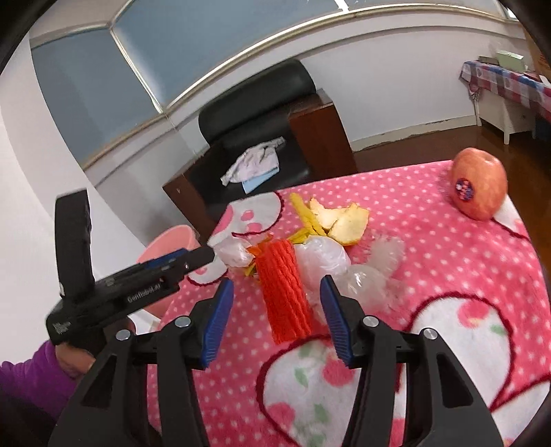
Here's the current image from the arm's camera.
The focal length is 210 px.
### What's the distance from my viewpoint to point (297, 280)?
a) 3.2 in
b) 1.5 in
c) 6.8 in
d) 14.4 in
c

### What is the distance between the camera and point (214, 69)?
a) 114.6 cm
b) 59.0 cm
a

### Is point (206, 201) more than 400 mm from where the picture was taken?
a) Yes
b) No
a

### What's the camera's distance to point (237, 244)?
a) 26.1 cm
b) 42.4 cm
a

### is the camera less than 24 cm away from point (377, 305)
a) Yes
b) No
a

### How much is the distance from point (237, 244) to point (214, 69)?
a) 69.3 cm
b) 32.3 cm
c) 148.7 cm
c

